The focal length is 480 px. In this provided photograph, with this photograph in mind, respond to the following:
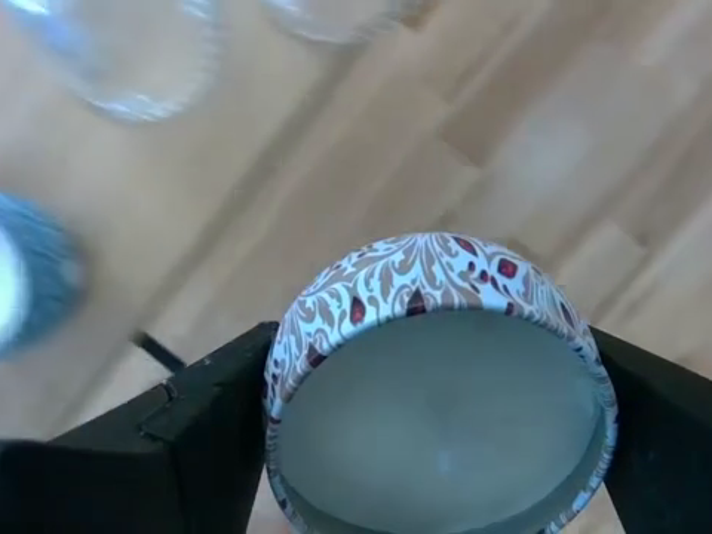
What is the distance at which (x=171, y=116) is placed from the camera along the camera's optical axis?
0.347m

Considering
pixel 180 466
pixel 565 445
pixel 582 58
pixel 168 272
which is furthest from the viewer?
pixel 168 272

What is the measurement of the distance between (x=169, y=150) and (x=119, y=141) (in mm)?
38

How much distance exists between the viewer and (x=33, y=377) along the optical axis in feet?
1.207

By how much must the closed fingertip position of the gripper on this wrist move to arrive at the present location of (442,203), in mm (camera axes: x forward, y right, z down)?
(220, 44, -63)

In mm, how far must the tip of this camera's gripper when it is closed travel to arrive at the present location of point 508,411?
28

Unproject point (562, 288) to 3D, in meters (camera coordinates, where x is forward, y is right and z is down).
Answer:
(0.321, 0.142, 0.015)

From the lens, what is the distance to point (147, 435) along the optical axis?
0.062 m

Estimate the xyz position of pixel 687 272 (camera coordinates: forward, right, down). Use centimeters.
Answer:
(31.1, 22.4, 0.4)

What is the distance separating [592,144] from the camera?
0.315 m

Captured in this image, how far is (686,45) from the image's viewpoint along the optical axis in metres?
0.305

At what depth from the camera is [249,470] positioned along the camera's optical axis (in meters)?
0.088

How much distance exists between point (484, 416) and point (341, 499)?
0.103ft

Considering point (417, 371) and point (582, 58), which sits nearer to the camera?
point (417, 371)

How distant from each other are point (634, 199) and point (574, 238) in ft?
0.153

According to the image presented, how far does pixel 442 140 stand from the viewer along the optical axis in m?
0.326

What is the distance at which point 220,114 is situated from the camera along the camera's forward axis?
13.50 inches

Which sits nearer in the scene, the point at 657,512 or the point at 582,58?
the point at 657,512

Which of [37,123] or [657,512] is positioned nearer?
[657,512]

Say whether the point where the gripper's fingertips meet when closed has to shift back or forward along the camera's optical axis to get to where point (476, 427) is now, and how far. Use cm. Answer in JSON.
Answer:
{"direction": "back", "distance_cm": 2.4}

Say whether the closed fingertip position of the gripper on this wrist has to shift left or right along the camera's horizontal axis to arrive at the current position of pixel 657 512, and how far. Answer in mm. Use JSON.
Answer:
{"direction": "right", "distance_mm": 32}

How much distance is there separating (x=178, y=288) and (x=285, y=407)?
0.295 m

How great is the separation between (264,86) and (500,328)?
0.307 m

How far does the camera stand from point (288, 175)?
0.340m

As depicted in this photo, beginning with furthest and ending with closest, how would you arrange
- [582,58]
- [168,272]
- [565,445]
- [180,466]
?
[168,272] → [582,58] → [565,445] → [180,466]

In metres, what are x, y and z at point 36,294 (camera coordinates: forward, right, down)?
(0.314, -0.203, 0.018)

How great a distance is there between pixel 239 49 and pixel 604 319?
31.4 cm
